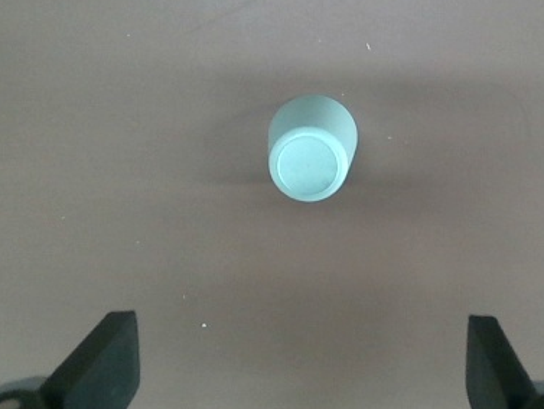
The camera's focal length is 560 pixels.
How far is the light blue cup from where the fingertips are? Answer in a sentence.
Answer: I'd put it at 236mm.
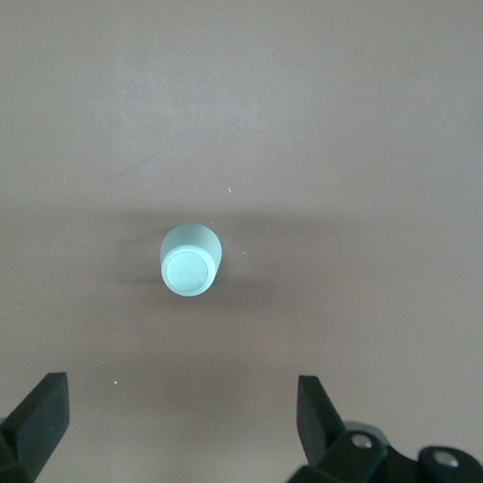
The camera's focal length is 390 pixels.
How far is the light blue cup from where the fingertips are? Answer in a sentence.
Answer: I'd put it at 240mm.
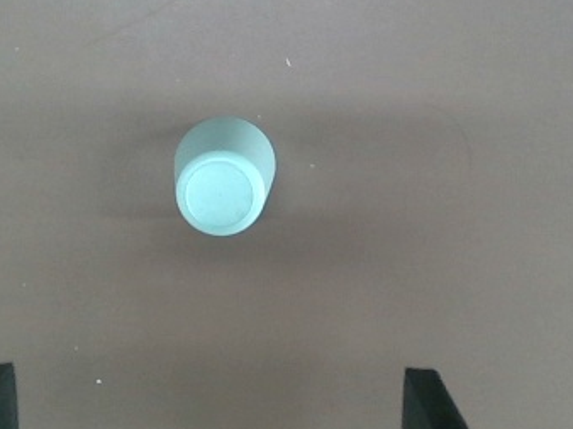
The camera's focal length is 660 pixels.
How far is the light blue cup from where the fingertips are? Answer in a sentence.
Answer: I'd put it at 250mm.
